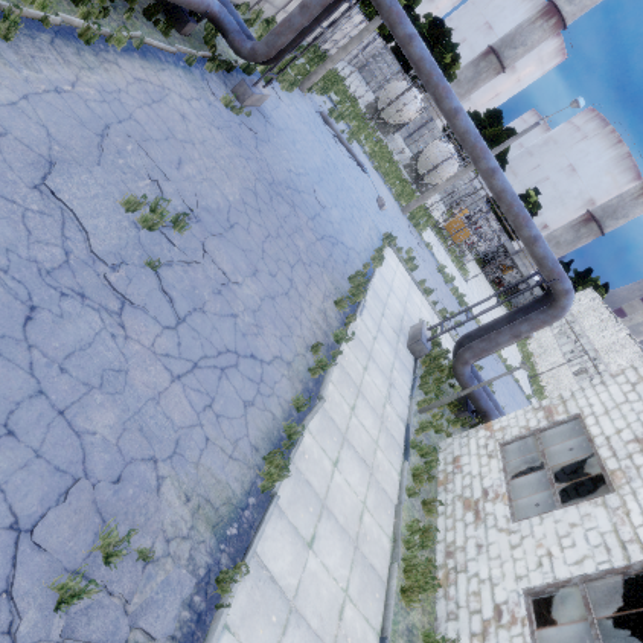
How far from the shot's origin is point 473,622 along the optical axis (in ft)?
30.7

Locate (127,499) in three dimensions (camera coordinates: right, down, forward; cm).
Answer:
(-221, 201, 543)

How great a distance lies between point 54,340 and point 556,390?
41776 mm

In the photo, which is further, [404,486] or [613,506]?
[404,486]

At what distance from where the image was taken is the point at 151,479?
232 inches

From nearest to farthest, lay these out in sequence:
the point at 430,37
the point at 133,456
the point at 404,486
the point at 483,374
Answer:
the point at 133,456
the point at 404,486
the point at 483,374
the point at 430,37

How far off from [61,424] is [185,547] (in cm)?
209

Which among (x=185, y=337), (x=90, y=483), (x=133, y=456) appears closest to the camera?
(x=90, y=483)

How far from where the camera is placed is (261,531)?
269 inches

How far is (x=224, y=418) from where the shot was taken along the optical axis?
7.55 metres

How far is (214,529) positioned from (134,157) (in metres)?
6.61

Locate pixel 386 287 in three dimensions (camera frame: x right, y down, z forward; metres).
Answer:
(2.42, -1.33, 18.92)

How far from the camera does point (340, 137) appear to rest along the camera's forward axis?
25.1 metres

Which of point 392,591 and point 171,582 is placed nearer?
point 171,582

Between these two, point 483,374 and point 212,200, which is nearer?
point 212,200

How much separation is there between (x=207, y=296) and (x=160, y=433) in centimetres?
302

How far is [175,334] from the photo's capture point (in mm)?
7533

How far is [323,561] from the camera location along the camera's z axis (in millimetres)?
7892

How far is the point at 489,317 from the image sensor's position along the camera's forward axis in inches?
1541

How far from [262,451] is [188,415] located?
1.59m

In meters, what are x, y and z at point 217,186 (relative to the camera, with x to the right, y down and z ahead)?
(-2.48, -3.16, 11.21)

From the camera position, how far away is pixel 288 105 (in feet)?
67.0

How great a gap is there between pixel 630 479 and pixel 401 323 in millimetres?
9171
